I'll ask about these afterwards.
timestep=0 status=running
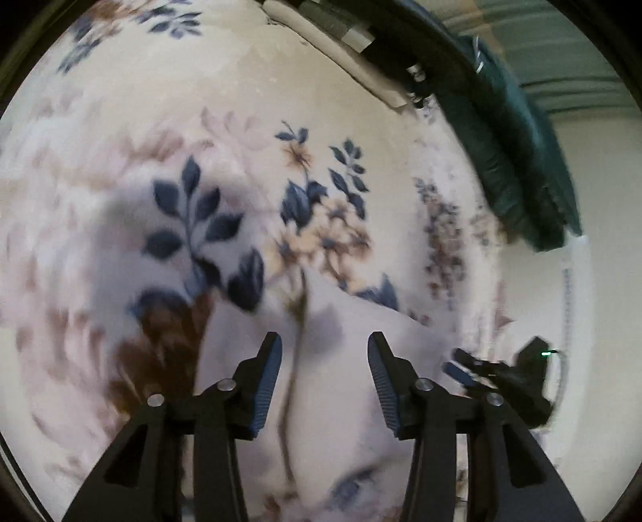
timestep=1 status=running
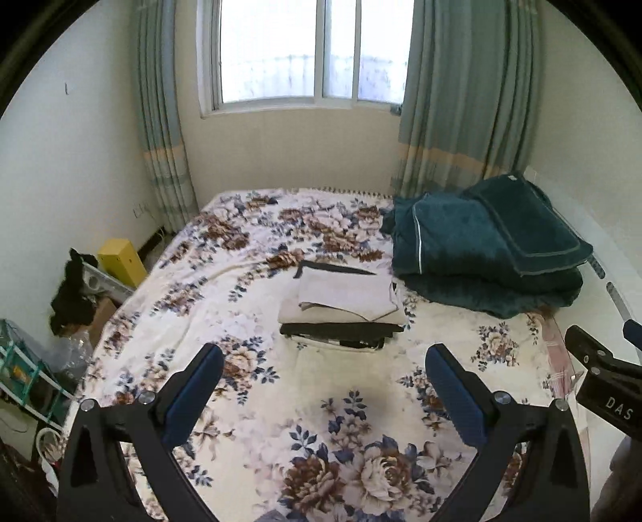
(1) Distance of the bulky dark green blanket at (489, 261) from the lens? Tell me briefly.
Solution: The depth is 66.9 cm.
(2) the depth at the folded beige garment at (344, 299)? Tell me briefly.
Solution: Roughly 59.4 cm.
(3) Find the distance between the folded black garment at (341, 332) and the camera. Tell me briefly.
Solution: I'd estimate 60.2 cm.
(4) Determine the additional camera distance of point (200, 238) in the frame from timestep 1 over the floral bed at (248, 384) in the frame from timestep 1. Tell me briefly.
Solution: My estimate is 45.7 cm.
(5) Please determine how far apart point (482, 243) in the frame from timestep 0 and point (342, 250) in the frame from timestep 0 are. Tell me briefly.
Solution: Approximately 55.6 cm.
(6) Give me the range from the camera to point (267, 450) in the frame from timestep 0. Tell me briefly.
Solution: Estimated at 14.9 cm.
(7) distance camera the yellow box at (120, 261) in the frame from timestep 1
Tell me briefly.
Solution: Roughly 116.7 cm from the viewpoint.
